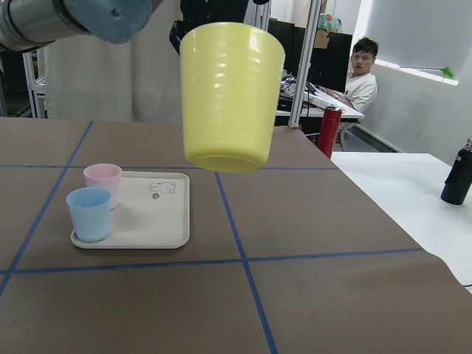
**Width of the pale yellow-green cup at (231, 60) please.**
about 7.5 cm

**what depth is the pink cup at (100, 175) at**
about 76.9 cm

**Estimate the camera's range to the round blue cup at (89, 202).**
about 66.4 cm

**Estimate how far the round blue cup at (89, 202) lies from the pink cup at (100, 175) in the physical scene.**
about 11.9 cm

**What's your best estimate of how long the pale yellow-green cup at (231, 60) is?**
about 11.2 cm

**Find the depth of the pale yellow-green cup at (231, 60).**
about 24.7 cm

